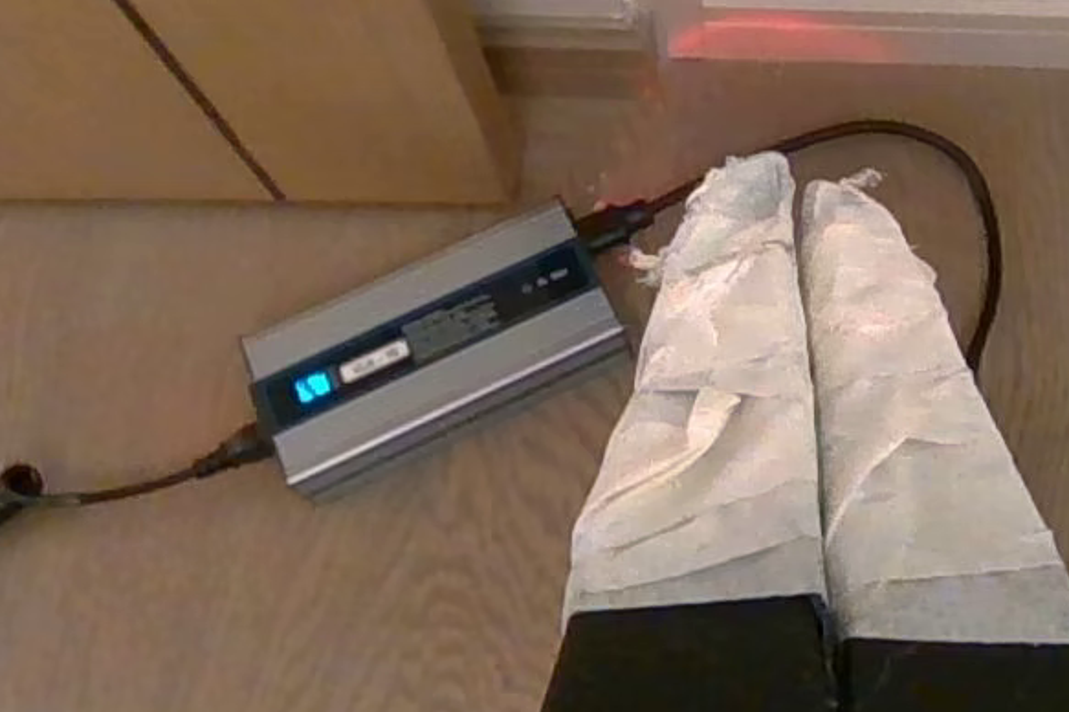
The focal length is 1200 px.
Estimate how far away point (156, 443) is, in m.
0.795
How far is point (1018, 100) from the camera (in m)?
0.850
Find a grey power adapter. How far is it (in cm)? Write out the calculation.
Position in the image: (433, 340)
Edges: (260, 426), (595, 275)
Size in pixels = sqrt((595 - 260)**2 + (426 - 275)**2) = 367 px
Physical size ~ 22.6 cm
Distance = focal length * physical size / size in pixels = 1200 * 22.6 / 367 = 73.9 cm
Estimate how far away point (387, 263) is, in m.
0.836
